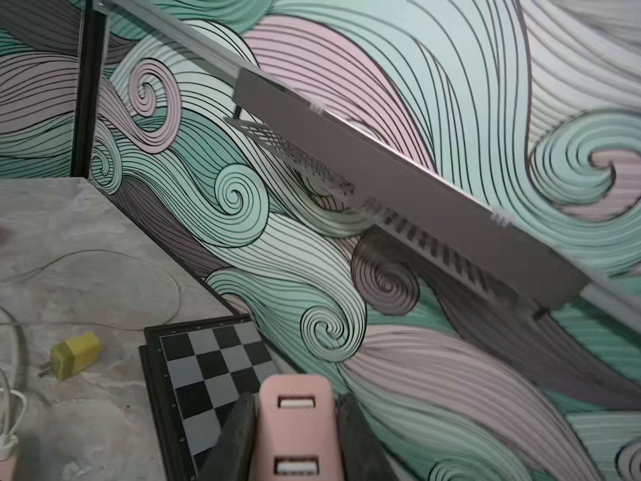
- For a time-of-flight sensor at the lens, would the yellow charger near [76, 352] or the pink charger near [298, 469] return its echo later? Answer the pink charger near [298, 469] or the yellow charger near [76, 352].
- the yellow charger
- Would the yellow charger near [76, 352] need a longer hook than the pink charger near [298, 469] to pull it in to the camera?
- yes
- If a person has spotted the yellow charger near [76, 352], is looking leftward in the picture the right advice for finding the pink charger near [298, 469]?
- no
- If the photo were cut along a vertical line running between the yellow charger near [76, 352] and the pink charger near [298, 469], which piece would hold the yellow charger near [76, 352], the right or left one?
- left
